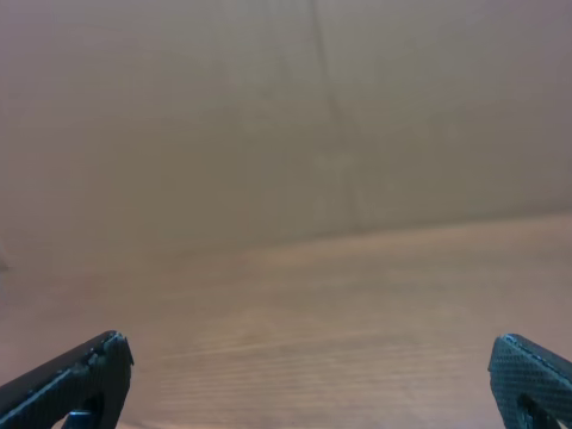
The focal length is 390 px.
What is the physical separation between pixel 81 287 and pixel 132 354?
30.8cm

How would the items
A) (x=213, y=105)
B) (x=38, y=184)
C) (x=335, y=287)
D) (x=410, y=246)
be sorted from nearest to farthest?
(x=335, y=287) < (x=410, y=246) < (x=213, y=105) < (x=38, y=184)

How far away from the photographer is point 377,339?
40.0 cm

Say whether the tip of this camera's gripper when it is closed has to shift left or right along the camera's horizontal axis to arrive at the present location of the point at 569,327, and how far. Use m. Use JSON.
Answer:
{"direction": "right", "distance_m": 0.260}

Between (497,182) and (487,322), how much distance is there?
0.266 meters

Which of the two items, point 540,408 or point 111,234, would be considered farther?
point 111,234

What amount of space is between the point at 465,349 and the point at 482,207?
0.299m

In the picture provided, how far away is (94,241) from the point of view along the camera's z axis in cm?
80.9

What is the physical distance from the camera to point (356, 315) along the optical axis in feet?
1.469

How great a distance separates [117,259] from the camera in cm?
81.3

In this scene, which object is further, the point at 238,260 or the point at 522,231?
the point at 238,260

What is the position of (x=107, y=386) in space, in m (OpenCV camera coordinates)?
(-0.039, 0.038, 0.088)

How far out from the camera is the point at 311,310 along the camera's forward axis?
0.478 metres

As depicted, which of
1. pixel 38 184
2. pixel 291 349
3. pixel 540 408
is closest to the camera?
pixel 540 408

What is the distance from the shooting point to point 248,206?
0.683 m

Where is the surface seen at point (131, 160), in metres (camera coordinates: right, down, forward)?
(-0.272, -0.096, 0.702)

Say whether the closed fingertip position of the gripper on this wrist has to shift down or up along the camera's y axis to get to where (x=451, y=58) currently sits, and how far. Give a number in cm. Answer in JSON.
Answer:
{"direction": "up", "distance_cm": 24.8}

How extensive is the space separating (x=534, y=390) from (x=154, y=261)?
0.751m

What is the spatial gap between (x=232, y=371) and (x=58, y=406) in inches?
14.37

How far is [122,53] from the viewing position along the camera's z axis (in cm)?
62.0

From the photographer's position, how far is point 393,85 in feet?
1.790

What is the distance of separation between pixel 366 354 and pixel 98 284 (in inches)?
21.45

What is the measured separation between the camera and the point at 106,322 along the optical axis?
0.582 metres

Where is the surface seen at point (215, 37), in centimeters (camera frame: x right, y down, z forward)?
(-10.4, -26.2, 57.6)

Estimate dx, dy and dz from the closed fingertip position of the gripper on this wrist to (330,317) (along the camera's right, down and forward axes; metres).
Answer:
(0.048, 0.087, 0.360)

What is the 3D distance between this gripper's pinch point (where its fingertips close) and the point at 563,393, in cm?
5.3

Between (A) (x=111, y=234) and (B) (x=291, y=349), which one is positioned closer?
(B) (x=291, y=349)
